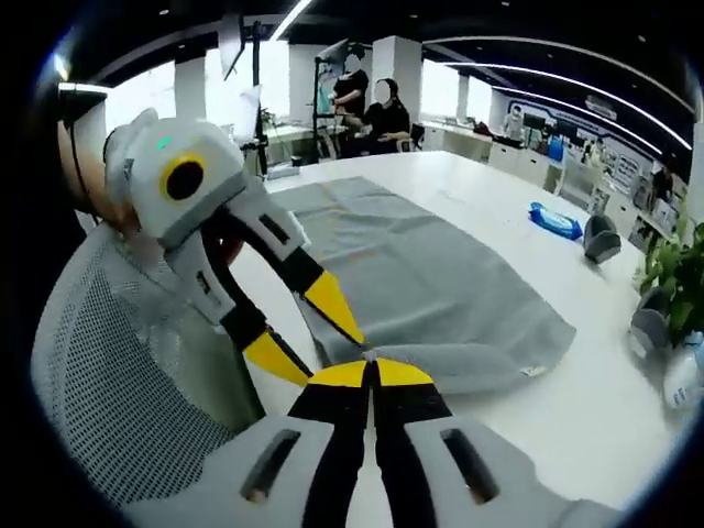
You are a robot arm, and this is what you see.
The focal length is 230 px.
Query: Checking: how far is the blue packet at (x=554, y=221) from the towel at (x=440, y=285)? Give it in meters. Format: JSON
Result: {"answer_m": 0.462}
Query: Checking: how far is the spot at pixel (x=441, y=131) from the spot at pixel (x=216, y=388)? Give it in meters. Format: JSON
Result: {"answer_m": 3.510}
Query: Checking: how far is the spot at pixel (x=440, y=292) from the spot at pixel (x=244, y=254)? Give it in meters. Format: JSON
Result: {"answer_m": 0.328}
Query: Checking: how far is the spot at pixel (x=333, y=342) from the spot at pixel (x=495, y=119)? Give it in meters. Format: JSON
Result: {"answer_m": 7.504}
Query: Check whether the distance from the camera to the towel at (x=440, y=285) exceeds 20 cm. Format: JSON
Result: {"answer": true}
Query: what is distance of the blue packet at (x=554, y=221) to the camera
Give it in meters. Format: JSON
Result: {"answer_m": 0.475}
